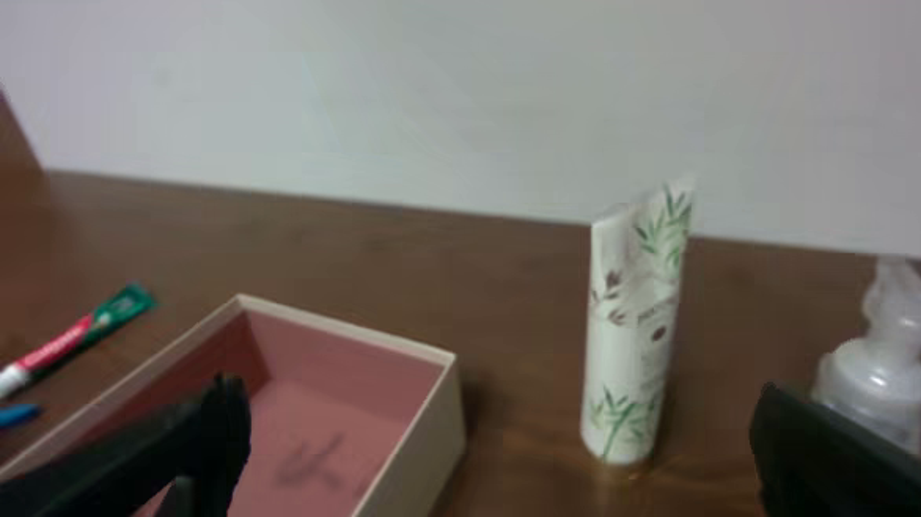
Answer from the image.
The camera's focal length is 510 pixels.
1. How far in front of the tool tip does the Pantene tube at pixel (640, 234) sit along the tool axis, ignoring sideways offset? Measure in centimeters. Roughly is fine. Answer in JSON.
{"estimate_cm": 16}
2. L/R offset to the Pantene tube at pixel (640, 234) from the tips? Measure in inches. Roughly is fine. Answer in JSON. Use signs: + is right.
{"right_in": 3}
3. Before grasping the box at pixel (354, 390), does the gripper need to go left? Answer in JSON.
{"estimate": true}
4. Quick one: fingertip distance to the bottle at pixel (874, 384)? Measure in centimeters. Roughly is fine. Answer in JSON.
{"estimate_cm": 24}
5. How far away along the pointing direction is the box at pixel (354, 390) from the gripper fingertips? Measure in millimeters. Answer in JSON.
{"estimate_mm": 232}
